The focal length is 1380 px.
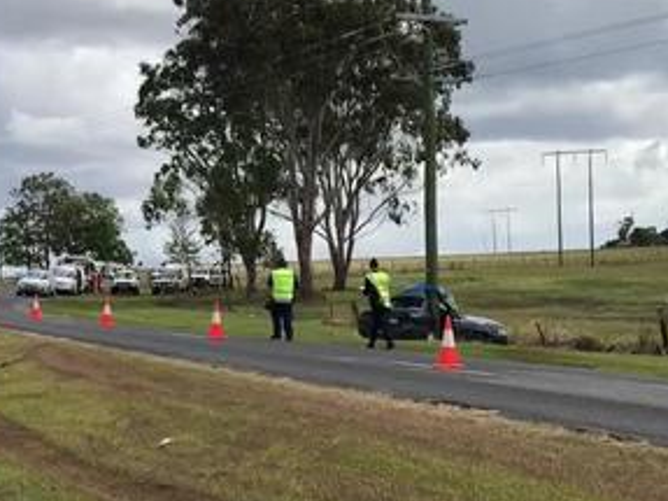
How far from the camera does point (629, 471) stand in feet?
32.4

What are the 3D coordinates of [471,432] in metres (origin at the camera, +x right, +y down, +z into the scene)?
(1.21, 1.60, 12.12)

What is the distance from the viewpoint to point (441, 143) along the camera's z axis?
199 ft

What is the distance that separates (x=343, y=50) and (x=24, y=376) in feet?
126

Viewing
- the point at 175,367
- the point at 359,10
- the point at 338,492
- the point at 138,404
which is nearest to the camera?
the point at 338,492

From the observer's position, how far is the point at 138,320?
40.5 m

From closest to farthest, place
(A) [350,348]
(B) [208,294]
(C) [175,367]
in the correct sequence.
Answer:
(C) [175,367] < (A) [350,348] < (B) [208,294]

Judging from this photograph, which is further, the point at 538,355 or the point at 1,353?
the point at 538,355

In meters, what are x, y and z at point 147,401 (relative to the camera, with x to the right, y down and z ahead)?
(-1.94, 1.58, 14.40)

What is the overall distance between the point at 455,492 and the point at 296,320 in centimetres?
3444

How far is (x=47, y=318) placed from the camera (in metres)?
40.7

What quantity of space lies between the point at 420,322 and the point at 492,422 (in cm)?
2051

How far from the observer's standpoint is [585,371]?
23090 millimetres

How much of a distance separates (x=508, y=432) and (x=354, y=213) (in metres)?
50.8

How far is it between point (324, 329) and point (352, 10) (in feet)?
69.2

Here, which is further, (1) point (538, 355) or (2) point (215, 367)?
(1) point (538, 355)

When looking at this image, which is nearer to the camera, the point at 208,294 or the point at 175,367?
the point at 175,367

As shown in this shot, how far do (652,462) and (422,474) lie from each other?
2.01 m

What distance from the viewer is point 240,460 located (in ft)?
35.0

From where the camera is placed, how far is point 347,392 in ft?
56.6

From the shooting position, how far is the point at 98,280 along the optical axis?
259ft

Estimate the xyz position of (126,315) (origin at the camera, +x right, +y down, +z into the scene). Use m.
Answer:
(-6.55, 2.06, 43.71)

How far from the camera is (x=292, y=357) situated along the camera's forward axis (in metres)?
23.5
